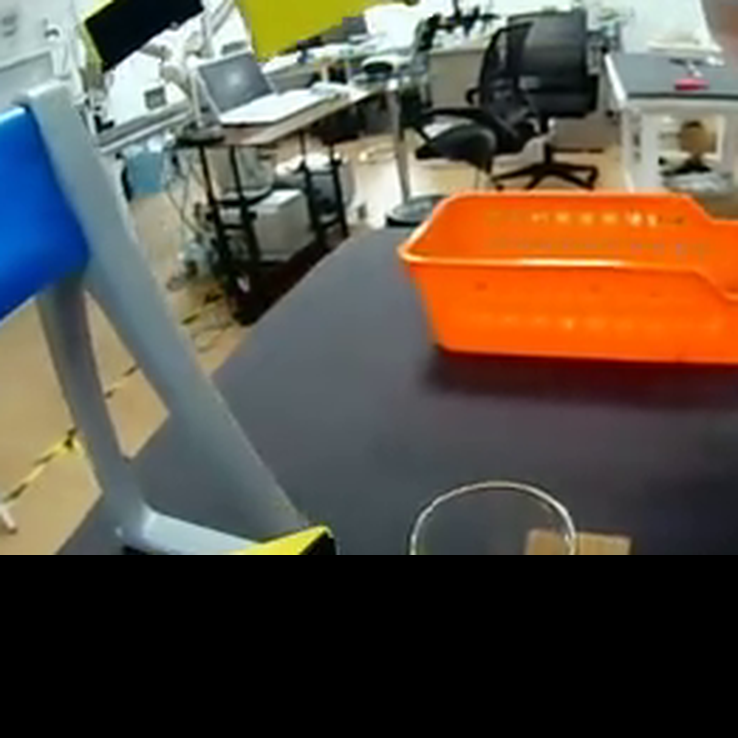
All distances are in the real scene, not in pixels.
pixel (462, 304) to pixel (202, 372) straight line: 0.24 m.
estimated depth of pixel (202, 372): 0.26 m.
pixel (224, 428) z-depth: 0.26 m.
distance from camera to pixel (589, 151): 3.70 m.
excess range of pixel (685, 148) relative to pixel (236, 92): 1.23 m.
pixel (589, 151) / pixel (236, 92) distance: 2.46 m.
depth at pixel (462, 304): 0.45 m.
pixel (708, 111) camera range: 1.42 m.
